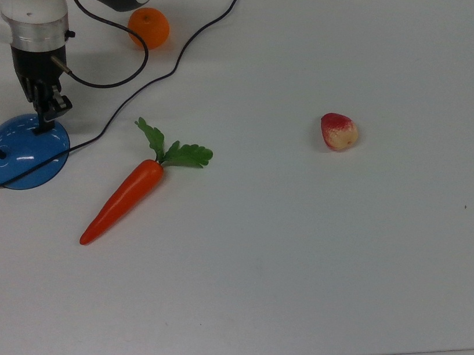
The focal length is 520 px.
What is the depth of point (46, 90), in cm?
80.0
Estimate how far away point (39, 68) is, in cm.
76.2
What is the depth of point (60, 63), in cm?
78.0
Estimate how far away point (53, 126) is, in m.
0.88
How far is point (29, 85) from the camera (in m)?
0.82
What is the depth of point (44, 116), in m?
0.85
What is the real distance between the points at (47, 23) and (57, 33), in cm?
2.5
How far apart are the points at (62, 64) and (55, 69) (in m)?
0.02
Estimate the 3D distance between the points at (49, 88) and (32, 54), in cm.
6.1
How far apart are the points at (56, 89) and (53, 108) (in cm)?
3.1
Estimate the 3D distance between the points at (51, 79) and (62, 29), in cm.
8.6
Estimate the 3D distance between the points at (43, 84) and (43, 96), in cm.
2.3
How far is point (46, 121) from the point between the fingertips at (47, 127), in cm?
2.8
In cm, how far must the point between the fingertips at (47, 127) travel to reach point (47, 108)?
5.2
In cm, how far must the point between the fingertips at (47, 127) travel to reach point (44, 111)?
5.5
